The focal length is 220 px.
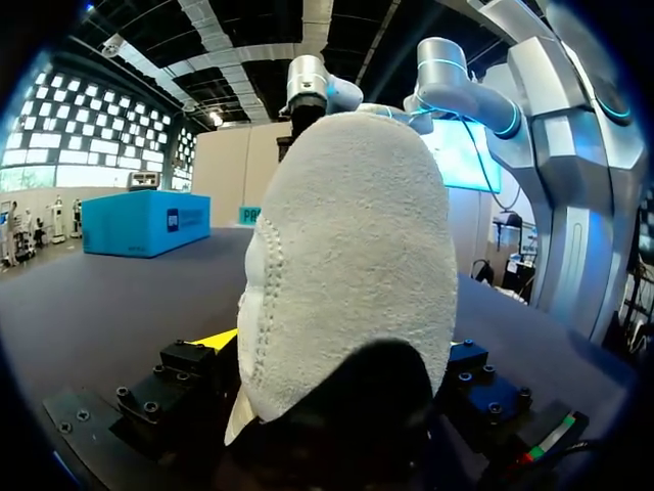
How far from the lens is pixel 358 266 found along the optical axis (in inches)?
1.87

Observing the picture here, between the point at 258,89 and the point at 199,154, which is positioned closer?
the point at 199,154

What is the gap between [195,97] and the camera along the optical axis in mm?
4107

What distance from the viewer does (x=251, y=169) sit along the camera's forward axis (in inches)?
90.07

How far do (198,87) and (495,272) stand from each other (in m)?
7.34

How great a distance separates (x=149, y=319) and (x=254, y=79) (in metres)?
5.84

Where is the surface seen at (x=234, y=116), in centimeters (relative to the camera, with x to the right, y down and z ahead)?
(-278.4, -411.2, 526.3)

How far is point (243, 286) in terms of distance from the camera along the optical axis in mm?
265

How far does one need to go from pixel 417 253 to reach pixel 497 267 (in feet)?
9.90

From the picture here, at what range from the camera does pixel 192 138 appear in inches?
202.40

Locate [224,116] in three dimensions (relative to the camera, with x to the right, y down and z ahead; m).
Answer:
(-3.110, -4.129, 5.177)

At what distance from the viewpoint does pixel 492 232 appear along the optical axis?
2.31 meters

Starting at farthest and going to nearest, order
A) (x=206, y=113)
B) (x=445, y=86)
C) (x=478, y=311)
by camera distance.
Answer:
(x=206, y=113) → (x=445, y=86) → (x=478, y=311)

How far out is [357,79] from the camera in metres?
3.87

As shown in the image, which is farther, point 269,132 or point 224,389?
point 269,132

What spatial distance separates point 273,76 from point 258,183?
3.76 meters

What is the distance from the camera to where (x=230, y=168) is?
2.27 m

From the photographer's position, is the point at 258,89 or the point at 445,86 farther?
the point at 258,89

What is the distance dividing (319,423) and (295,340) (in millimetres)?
22

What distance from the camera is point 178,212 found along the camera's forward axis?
451 millimetres

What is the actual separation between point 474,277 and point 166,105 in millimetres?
8397

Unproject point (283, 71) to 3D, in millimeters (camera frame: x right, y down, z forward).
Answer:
(-973, -4167, 3671)

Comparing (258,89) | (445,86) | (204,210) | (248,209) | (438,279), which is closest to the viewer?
(438,279)
